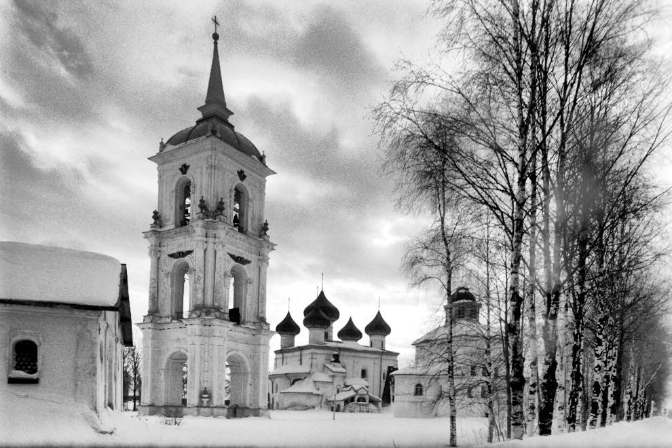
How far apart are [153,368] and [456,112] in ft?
97.4

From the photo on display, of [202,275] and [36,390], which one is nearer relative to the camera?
[36,390]

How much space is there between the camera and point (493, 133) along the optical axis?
10586mm

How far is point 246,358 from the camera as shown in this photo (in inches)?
1421

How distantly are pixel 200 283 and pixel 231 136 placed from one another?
10585 mm

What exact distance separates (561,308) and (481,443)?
261 inches

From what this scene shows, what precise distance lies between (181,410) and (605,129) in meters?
29.3

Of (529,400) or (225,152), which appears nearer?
(529,400)

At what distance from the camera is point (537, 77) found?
10.6m

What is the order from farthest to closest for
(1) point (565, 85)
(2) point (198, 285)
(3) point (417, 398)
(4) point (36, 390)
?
(3) point (417, 398) > (2) point (198, 285) > (4) point (36, 390) > (1) point (565, 85)

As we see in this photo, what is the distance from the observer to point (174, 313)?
117 ft

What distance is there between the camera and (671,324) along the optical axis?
88.2ft

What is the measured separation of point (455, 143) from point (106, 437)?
9.73 meters

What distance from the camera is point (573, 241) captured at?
11438mm

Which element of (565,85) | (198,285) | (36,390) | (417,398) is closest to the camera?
(565,85)

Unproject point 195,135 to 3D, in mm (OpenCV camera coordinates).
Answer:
(-9617, -6048, 37062)

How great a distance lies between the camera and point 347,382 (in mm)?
68125

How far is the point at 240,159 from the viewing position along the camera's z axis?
123ft

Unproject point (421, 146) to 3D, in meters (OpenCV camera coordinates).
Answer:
(1.66, -1.51, 10.55)

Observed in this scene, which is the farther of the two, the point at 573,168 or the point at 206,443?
the point at 206,443

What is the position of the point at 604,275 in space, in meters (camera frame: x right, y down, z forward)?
(6.85, 1.31, 13.86)

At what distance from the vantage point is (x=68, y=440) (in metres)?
11.0

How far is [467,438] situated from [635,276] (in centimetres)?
956
